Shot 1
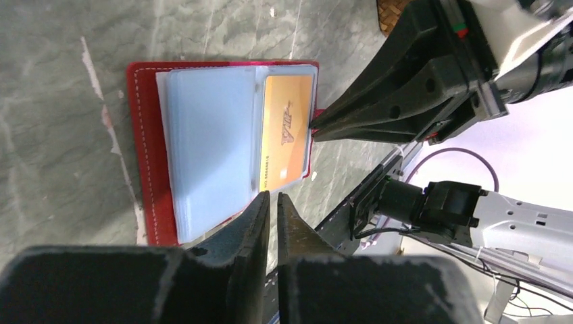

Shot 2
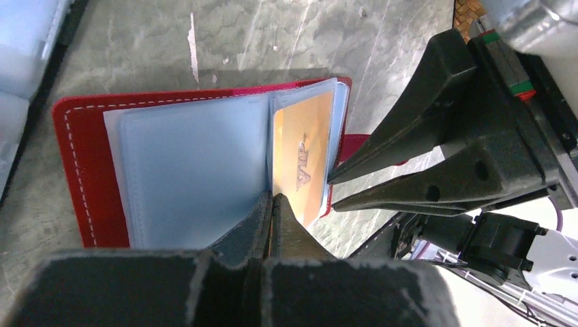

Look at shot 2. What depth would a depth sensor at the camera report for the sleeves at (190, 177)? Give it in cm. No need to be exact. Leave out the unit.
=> 12
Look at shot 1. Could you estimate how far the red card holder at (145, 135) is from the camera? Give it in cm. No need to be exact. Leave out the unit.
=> 14
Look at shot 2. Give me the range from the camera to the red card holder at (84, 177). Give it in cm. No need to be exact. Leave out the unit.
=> 10
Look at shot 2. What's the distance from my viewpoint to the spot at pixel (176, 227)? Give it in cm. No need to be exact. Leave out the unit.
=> 12
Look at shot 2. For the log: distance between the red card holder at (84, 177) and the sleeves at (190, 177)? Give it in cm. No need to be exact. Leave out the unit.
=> 4
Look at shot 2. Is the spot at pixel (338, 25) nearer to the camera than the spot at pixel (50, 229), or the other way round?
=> spot at pixel (50, 229)
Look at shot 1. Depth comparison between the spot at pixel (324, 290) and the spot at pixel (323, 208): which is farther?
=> spot at pixel (323, 208)
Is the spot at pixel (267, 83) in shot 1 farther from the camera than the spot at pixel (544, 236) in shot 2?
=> no
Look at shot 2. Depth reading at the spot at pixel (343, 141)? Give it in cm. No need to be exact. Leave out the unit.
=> 21
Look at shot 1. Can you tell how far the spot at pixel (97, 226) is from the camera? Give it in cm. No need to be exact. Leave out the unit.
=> 14
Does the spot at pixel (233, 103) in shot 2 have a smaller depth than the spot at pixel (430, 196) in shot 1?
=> yes
